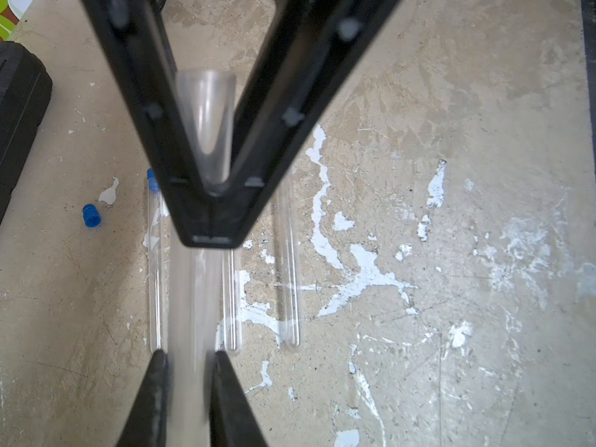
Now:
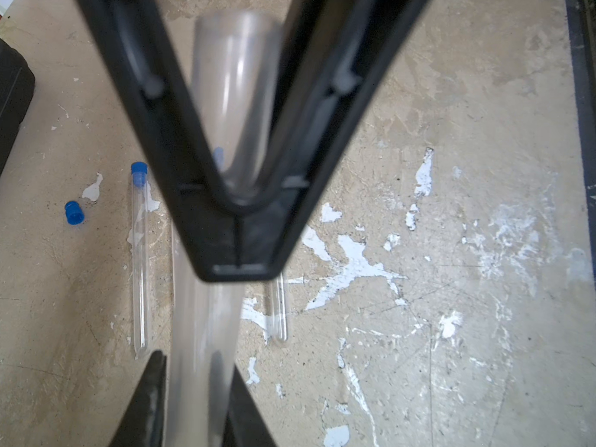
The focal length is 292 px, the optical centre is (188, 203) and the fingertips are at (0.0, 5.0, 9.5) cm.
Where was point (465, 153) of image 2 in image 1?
[478, 166]
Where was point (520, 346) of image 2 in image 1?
[529, 357]
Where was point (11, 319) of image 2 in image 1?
[31, 317]
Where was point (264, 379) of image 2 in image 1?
[277, 382]
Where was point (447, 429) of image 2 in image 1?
[456, 436]
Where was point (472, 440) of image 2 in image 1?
out of view
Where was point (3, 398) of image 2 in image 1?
[23, 393]
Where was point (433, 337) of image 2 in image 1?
[443, 346]
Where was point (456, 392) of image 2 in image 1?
[465, 400]
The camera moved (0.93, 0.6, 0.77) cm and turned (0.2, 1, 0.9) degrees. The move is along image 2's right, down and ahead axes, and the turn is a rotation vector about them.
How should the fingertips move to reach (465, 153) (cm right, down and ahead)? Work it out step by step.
Same point in image 1: (478, 166)
Lens distortion: small, but non-square pixels can throw off triangulation
Depth by eye ≈ 22.7 cm
Right of the camera ≈ 21.6 cm
Down from the camera ≈ -3.6 cm
From the fingertips = (right, down, depth) - fingertips = (21.6, -3.6, 22.7) - (0.0, 5.0, 9.5) = (21.6, -8.6, 13.2) cm
Would closing now pinch that exact spot? no
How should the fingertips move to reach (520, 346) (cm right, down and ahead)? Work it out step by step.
Same point in image 1: (529, 357)
Lens distortion: small
With the camera's turn undone = (529, 357) rotated by (-0.2, -1, -0.9) degrees = (520, 350)
Disparity in y = 350 - 346 = 4 px, too small to triangulate
Depth by eye ≈ 17.8 cm
Right of the camera ≈ 20.3 cm
Down from the camera ≈ 8.2 cm
From the fingertips = (right, down, depth) - fingertips = (20.3, 8.2, 17.8) - (0.0, 5.0, 9.5) = (20.3, 3.2, 8.3) cm
Would closing now pinch that exact spot? no
